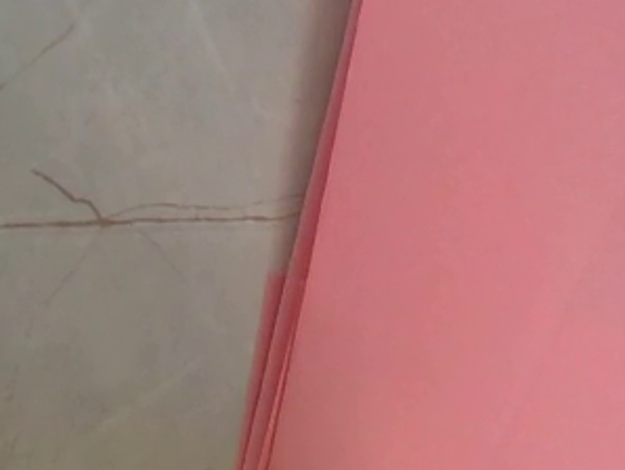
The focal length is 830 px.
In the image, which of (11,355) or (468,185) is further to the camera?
(468,185)

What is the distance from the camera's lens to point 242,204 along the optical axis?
0.086 metres

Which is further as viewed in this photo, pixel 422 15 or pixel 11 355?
pixel 422 15

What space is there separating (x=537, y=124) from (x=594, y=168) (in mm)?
12

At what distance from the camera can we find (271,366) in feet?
0.292

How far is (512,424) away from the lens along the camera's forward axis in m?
0.108

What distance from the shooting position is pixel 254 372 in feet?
0.289

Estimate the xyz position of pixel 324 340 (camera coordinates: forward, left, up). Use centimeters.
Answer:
(9.1, -0.1, -1.2)

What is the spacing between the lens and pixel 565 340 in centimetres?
11.2

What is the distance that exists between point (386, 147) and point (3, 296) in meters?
0.044

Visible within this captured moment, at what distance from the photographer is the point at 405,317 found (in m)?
0.097

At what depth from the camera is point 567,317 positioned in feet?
0.366

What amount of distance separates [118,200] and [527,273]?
0.179 ft

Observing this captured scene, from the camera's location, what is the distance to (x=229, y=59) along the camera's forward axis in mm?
84

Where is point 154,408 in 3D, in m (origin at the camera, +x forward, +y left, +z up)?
(0.082, 0.016, -0.018)

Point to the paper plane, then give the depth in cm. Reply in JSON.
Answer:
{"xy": [582, 179], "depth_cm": 11.1}

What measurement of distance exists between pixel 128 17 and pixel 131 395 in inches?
1.44
